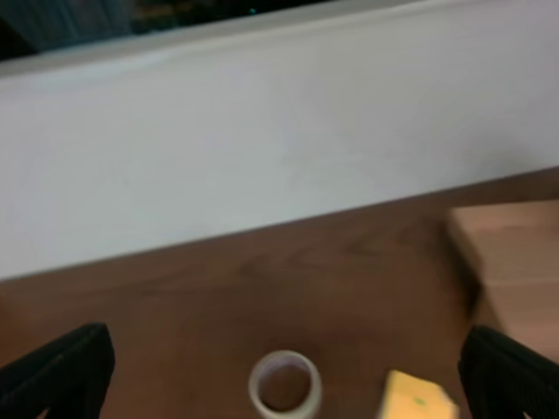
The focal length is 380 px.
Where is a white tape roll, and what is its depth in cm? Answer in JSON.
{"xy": [282, 359], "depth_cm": 53.9}
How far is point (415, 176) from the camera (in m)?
0.75
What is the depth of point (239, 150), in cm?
65.0
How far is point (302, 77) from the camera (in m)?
0.58
